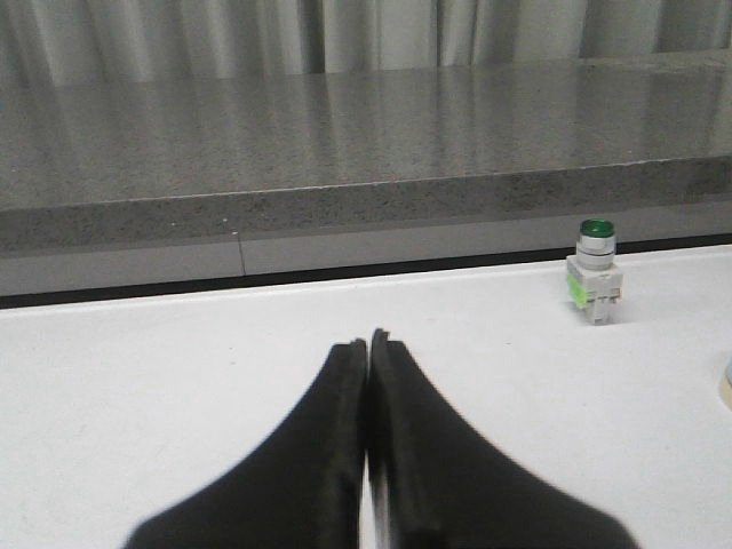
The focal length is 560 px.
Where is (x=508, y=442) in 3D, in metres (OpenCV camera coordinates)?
(0.087, 0.119, 0.347)

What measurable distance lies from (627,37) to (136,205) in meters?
1.042

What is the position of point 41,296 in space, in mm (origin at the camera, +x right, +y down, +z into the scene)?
(-303, 44, 528)

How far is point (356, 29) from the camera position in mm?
1036

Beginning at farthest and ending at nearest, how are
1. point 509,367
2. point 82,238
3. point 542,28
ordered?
point 542,28 > point 82,238 > point 509,367

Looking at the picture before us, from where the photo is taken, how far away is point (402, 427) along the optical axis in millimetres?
83

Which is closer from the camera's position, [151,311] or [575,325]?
[575,325]

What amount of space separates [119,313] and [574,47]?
964mm

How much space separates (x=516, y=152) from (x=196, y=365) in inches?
13.93

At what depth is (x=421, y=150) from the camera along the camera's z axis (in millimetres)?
578

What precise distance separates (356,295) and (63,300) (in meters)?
0.277

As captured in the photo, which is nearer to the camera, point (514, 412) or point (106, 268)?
point (514, 412)

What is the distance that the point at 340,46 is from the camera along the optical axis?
3.378 ft

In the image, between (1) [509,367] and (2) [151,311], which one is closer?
(1) [509,367]

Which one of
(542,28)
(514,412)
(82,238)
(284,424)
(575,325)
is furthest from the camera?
(542,28)

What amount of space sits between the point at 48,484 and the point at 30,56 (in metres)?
0.942

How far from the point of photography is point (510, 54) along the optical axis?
1.125 meters

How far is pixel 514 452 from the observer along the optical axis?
33.9cm

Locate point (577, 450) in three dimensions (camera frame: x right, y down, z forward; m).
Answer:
(0.126, 0.120, 0.338)

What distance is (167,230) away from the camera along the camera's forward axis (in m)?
0.498

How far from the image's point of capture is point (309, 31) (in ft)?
3.334

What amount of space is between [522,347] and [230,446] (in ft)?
0.732

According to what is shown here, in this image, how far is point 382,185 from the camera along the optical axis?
497 millimetres
